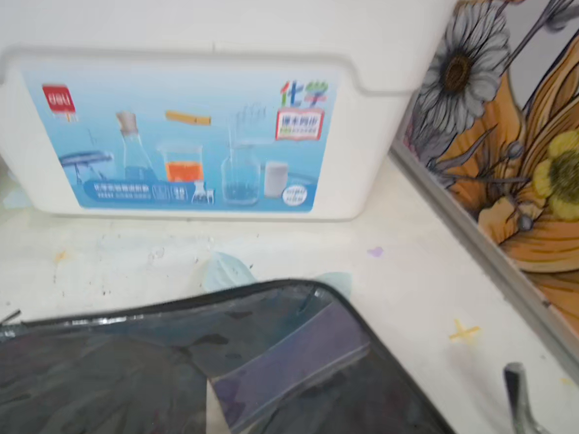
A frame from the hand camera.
depth to the spot at (303, 207): 269 millimetres.
the spot at (534, 92) camera range: 332 millimetres.
deeper of the spot at (120, 285) and the spot at (336, 336): The spot at (120, 285).
